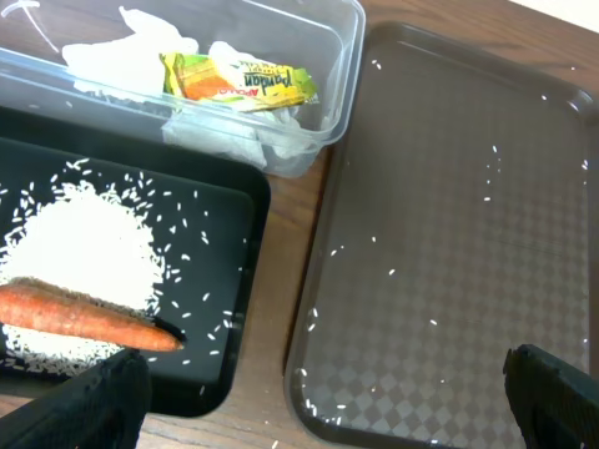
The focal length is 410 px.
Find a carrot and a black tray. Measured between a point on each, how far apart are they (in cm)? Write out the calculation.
Carrot: at (29, 306), depth ≈ 27.2 cm
Black tray: at (18, 145), depth ≈ 32.1 cm
Gap in the image plane ≈ 12.7 cm
Depth gap = 32.1 − 27.2 = 4.9 cm
Straight-line distance = √(gap in the image plane² + depth gap²) = √(12.7² + 4.9²) = 13.6 cm
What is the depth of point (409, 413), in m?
0.34
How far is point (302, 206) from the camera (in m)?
0.36
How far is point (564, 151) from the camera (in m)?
0.45
